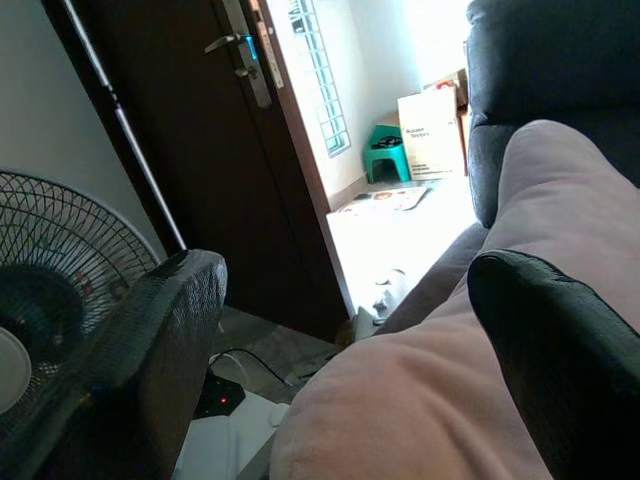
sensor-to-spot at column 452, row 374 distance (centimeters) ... 16
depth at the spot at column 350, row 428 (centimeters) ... 13
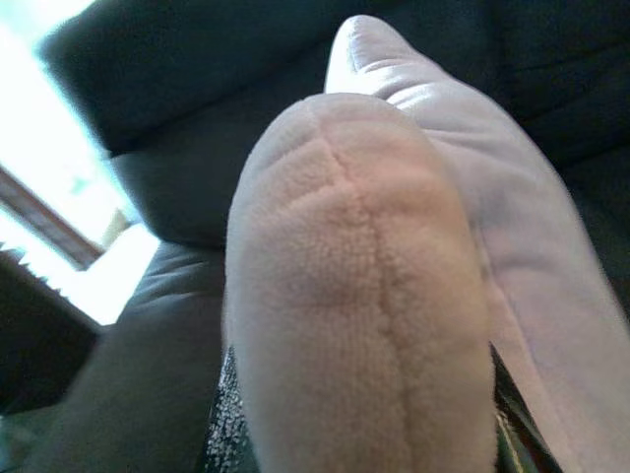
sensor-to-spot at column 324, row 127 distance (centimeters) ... 7
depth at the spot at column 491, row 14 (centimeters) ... 52
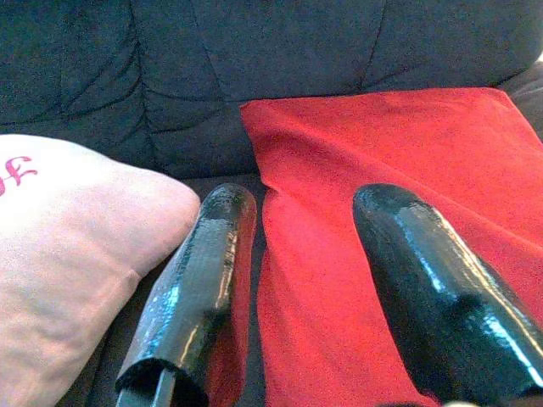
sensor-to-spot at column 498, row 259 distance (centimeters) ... 26
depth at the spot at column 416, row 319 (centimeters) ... 6
